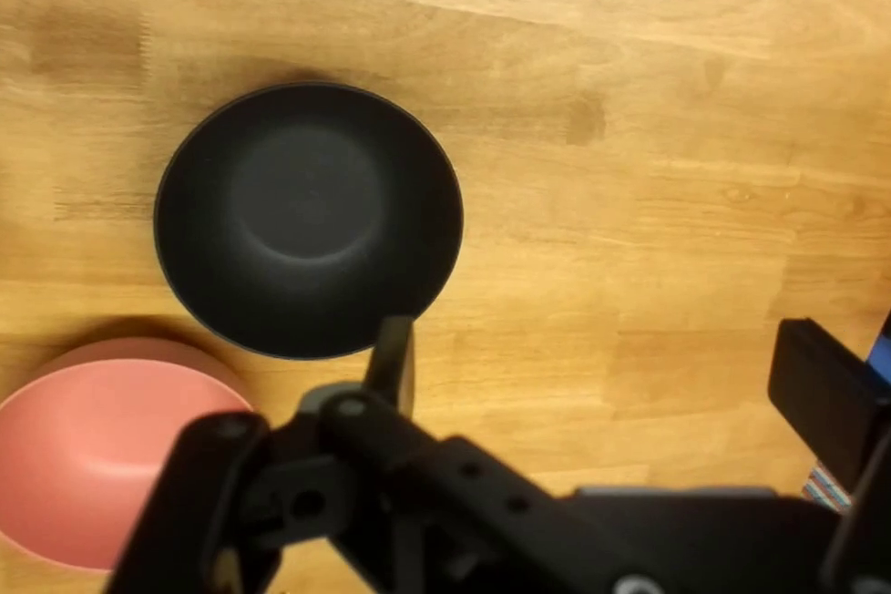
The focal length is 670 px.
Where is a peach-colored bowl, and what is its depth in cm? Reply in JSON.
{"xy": [74, 445], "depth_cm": 46.3}
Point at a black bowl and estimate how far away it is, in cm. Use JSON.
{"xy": [308, 217], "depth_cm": 43.6}
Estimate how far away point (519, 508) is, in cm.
8.4
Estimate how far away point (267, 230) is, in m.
0.43
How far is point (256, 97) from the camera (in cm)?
36.1
